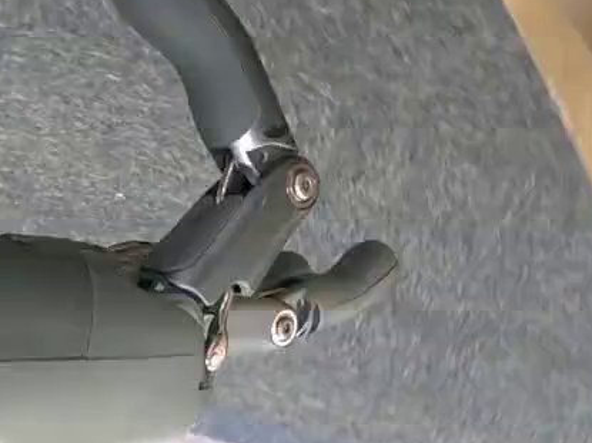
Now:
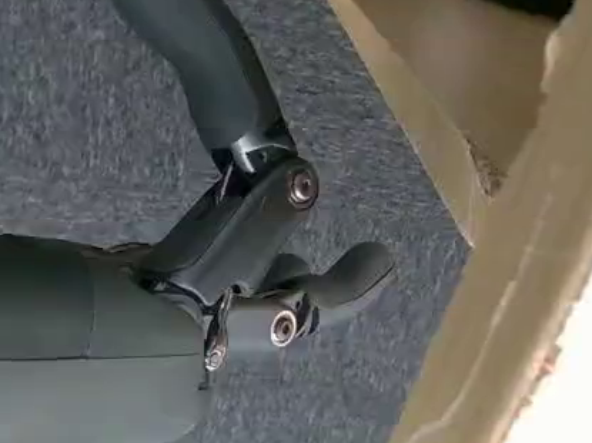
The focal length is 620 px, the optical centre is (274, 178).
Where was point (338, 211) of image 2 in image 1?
[418, 129]
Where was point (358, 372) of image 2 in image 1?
[411, 288]
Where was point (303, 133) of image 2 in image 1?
[391, 42]
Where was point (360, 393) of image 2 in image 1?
[409, 308]
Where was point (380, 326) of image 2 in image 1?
[441, 248]
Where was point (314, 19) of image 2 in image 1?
out of view
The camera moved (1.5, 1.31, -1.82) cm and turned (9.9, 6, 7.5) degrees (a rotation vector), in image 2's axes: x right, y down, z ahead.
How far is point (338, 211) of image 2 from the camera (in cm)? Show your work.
Match in image 1: (418, 129)
Lens distortion: small
Corrected for the turn = (418, 129) rotated by (-9.9, -6, -7.5) degrees = (350, 222)
Shift in x = 350 - 338 = 12 px
Pixels from centre = 350 - 274 = 76 px
Depth = (focal length * move right - pixels from centre * move ahead) / shift = (620 * 1.5 - 76 * (-1.82)) / 12 = (930 - (-138.32)) / 12 = 1068.32 / 12 = 89.0 cm
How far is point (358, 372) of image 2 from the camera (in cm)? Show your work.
Match in image 1: (411, 288)
Lens distortion: small
Corrected for the turn = (411, 288) rotated by (-9.9, -6, -7.5) degrees = (369, 384)
Shift in y = 384 - 372 = 12 px
Pixels from centre = 384 - 178 = 206 px
Depth = (focal length * move down - pixels from centre * move ahead) / shift = (620 * 1.31 - 206 * (-1.82)) / 12 = (812.2 - (-374.92)) / 12 = 1187.12 / 12 = 98.9 cm
